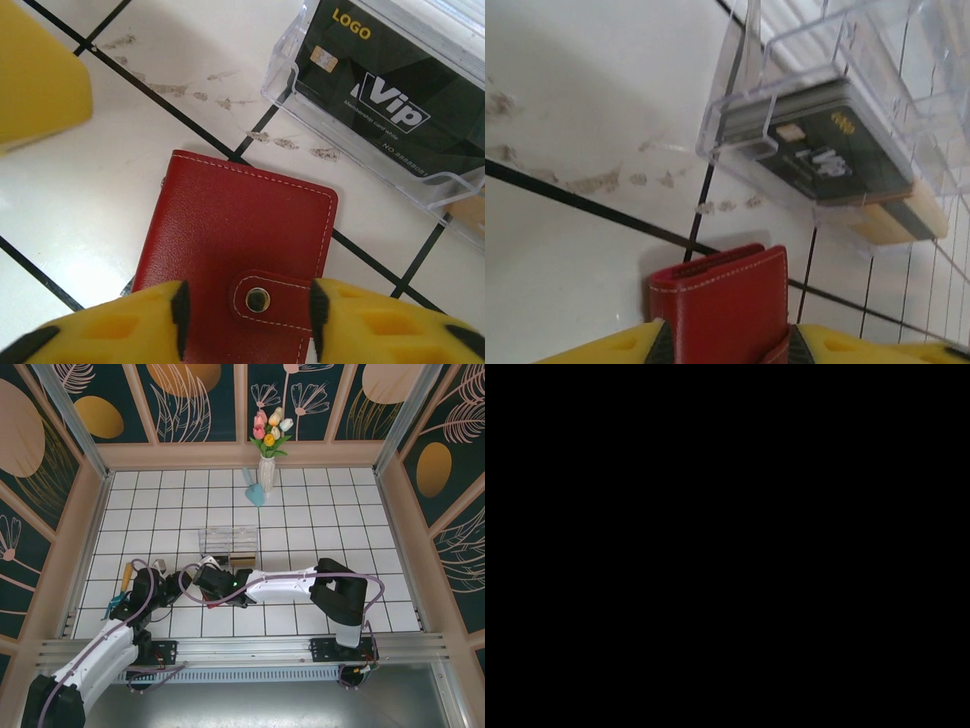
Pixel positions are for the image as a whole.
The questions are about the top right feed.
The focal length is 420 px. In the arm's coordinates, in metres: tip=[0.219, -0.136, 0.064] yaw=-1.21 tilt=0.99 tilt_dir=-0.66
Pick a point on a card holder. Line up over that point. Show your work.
Card holder: at (722, 336)
Going straight down, the gripper lands at: (586, 299)
Error right in the picture ≈ 0.046 m
Error up in the picture ≈ -0.020 m
Picture right, in the arm's axes = (cos(yaw), sin(yaw)) = (cos(-1.21), sin(-1.21)) = (0.353, -0.936)
Picture up, in the arm's axes = (-sin(yaw), cos(yaw)) = (0.936, 0.353)
Move = error right × picture right + error up × picture up = 0.046 × (0.353, -0.936) + (-0.020) × (0.936, 0.353) = (-0.002, -0.050) m
Goal = tip + move = (0.219, -0.136) + (-0.002, -0.050) = (0.217, -0.186) m
Length of the move = √((-0.002)² + (-0.050)²) = 0.050 m
Lined up before moving (within 0.02 m)? 0.050 ≥ 0.02, so no
